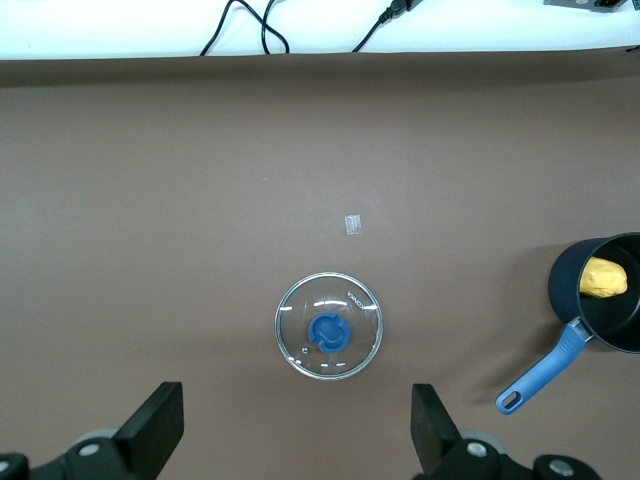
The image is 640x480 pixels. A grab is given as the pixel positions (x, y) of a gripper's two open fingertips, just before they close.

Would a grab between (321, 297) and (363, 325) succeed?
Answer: No

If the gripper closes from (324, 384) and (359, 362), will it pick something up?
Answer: No

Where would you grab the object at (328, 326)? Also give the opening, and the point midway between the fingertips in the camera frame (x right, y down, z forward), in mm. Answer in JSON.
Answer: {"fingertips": [[303, 329], [354, 327]], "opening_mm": 81, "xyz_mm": [9, 132, 609]}

